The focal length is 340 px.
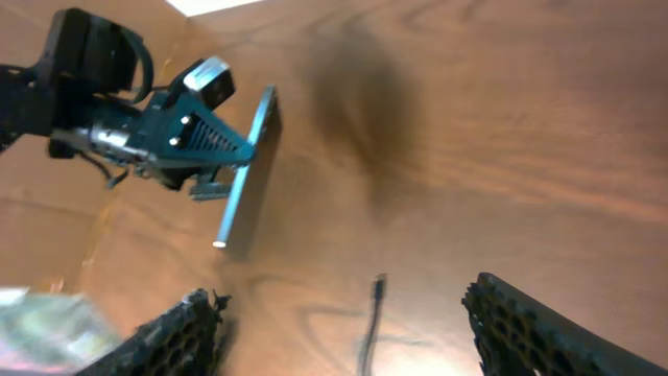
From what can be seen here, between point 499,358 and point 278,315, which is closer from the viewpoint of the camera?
point 499,358

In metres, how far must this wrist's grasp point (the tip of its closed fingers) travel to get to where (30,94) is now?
0.308

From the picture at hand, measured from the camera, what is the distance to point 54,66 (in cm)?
27.6

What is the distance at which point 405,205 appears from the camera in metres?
0.430

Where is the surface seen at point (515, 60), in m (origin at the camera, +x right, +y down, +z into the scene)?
(0.220, -0.151, 0.402)

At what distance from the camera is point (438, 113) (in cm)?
43.9

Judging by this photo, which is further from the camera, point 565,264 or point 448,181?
point 448,181

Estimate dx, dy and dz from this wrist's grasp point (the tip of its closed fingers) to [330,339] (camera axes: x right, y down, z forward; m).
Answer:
(0.000, 0.165, 0.344)

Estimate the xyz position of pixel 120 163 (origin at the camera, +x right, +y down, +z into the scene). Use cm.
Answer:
(-18.9, -2.0, 30.2)

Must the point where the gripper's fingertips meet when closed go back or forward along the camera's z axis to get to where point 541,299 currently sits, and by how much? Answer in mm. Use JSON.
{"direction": "forward", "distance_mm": 230}

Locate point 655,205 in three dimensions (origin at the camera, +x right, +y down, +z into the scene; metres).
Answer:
(0.288, 0.017, 0.298)

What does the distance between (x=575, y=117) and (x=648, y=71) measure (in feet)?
0.232

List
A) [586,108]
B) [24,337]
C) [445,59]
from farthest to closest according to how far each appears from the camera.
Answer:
[24,337] > [445,59] > [586,108]

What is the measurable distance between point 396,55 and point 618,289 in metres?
0.385

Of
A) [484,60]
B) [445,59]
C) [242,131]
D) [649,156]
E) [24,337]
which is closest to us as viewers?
[649,156]

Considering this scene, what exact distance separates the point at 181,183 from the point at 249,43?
1.668 feet

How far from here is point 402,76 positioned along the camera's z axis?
486 millimetres

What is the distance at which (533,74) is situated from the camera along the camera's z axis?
385mm

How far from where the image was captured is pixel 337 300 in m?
0.448

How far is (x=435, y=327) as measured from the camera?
14.62 inches

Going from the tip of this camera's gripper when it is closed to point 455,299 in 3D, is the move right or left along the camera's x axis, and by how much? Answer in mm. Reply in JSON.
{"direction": "right", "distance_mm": 136}

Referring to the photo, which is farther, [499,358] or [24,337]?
[24,337]

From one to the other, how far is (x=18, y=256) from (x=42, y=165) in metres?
0.217

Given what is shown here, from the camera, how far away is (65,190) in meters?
0.829

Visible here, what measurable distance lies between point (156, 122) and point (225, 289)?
0.378m

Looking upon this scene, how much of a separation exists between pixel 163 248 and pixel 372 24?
1.949 ft

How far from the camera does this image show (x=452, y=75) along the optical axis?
0.443m
